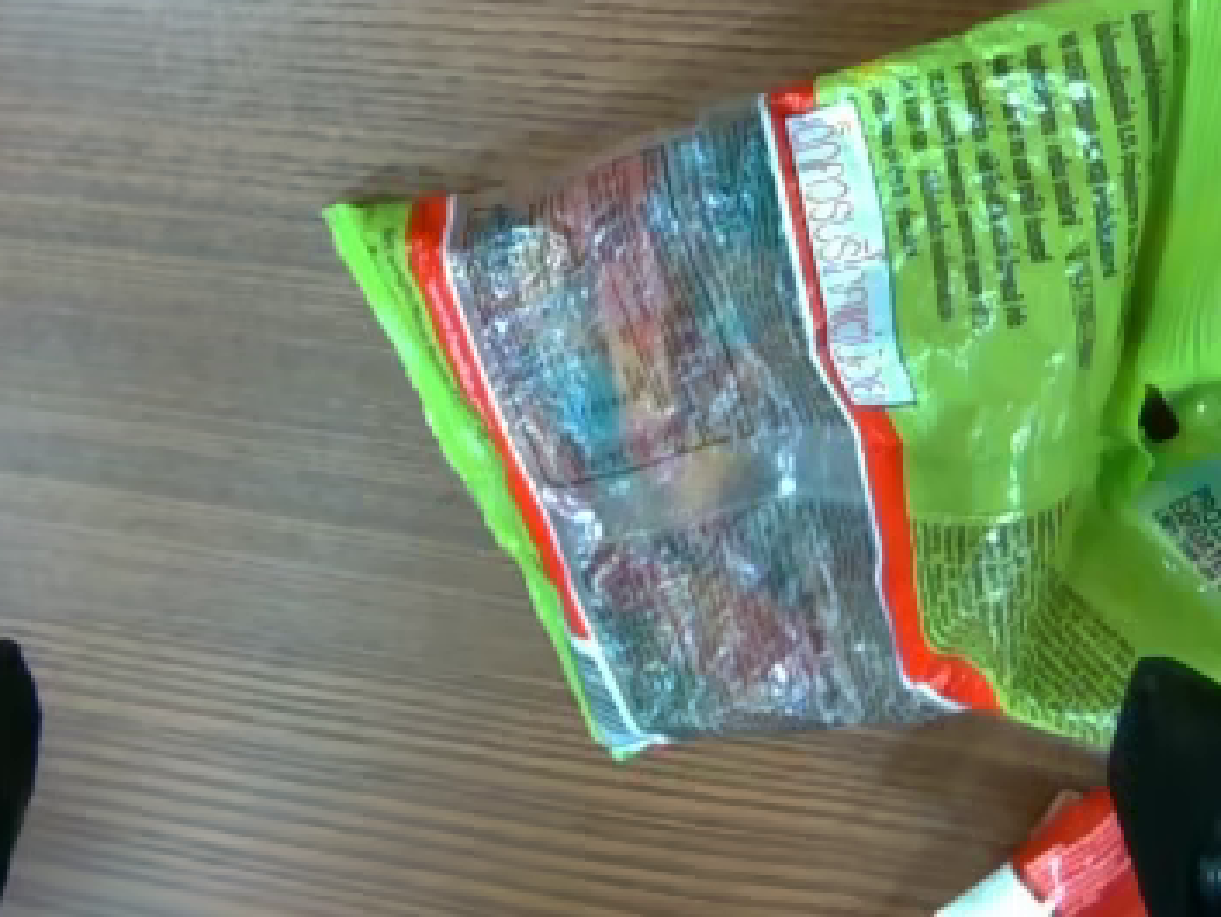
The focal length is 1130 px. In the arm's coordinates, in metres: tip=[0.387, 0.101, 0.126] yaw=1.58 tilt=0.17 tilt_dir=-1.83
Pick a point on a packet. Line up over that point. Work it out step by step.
Packet: at (786, 351)
Going straight down, the gripper lands at: (678, 269)
Error right in the picture ~ 0.019 m
Error up in the picture ~ -0.010 m
Picture right, in the arm's axes = (cos(yaw), sin(yaw)) = (cos(1.58), sin(1.58)) = (-0.009, 1.000)
Picture up, in the arm's axes = (-sin(yaw), cos(yaw)) = (-1.000, -0.009)
Move = error right * picture right + error up * picture up = 0.019 * (-0.009, 1.000) + (-0.010) * (-1.000, -0.009) = (0.010, 0.019) m
New position = tip + move = (0.387, 0.101) + (0.010, 0.019) = (0.397, 0.120) m
Distance to move = sqrt(0.010**2 + 0.019**2) = 0.021 m
Lined up before the move (within 0.02 m)? 0.021 >= 0.02, so no
